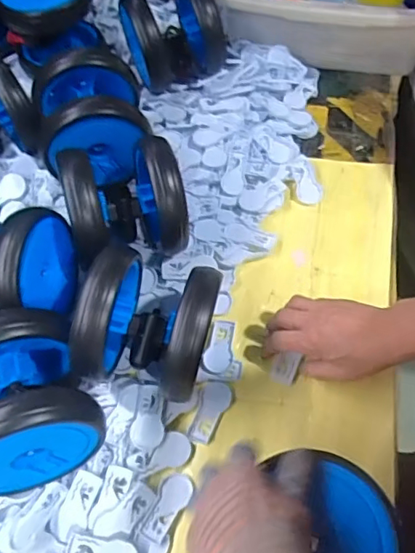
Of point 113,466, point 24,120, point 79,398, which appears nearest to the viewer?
point 79,398

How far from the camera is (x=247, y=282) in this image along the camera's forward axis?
654mm

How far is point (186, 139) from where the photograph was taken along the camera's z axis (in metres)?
0.754

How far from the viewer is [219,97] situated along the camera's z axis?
0.778 metres

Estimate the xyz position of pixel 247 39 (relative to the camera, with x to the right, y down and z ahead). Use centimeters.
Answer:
(6.2, -36.6, 81.3)

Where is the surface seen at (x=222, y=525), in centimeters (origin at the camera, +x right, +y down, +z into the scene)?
(1.1, 16.8, 37.0)

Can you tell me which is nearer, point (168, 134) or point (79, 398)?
point (79, 398)

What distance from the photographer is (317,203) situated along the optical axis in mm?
697

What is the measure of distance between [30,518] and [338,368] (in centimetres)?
32.2

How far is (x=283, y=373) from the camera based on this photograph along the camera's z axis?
1.902 feet

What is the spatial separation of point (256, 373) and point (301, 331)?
7.7 centimetres

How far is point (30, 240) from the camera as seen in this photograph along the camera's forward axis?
21.68 inches

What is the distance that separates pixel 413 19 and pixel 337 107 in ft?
0.498

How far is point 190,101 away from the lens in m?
0.790

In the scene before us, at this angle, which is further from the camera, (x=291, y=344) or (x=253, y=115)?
(x=253, y=115)

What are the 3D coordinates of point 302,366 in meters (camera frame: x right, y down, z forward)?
(0.103, 0.097, 0.577)

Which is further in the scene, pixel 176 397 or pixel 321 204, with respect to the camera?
pixel 321 204

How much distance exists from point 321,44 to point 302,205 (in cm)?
27.6

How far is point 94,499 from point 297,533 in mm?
236

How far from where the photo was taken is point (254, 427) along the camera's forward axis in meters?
0.563

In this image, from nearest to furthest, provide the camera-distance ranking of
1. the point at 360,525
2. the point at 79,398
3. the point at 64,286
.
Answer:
the point at 360,525 < the point at 79,398 < the point at 64,286

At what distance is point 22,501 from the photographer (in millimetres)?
530

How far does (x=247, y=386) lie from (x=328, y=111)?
17.24 inches
